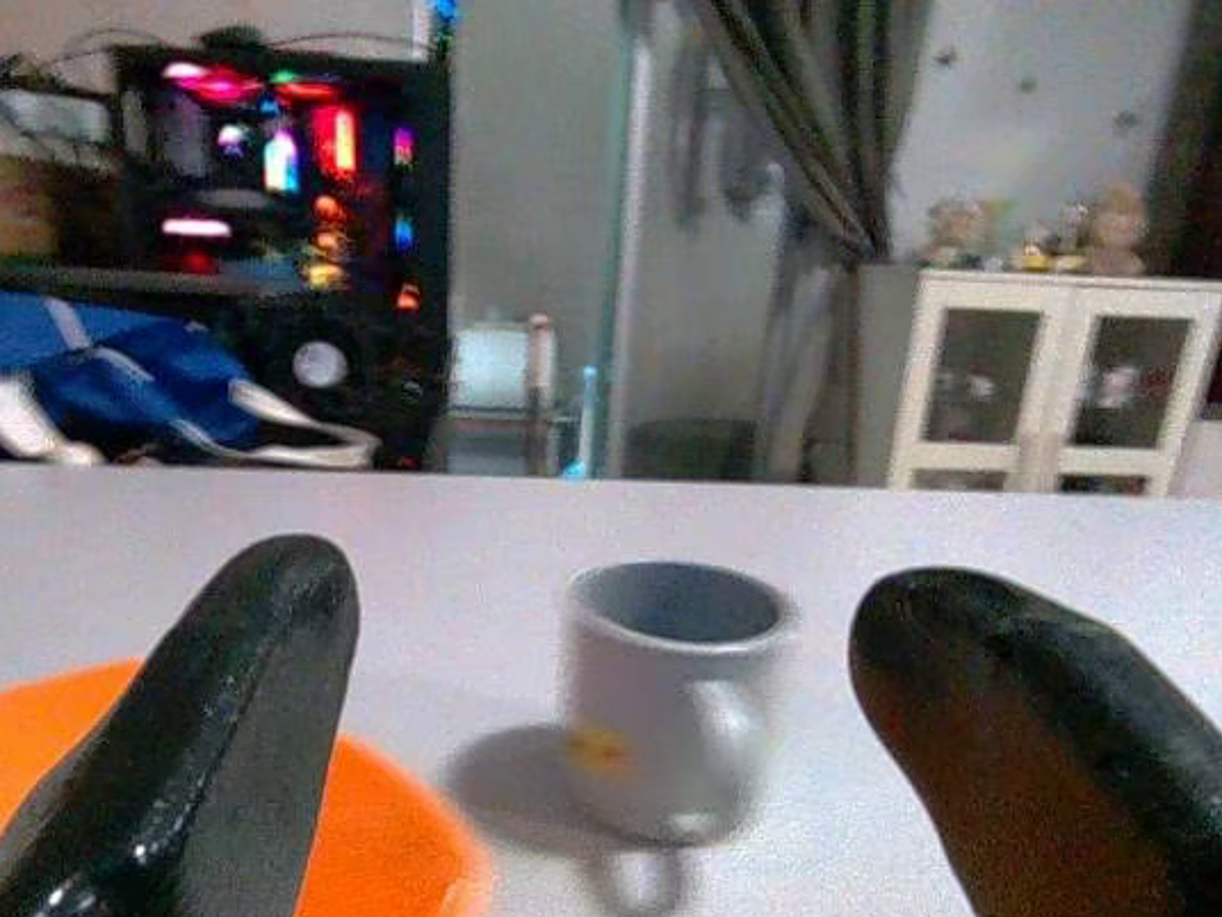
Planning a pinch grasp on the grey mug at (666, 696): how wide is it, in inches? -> around 2.9 in
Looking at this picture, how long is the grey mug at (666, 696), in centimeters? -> around 10.7 cm
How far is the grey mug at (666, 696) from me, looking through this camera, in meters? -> around 0.299 m
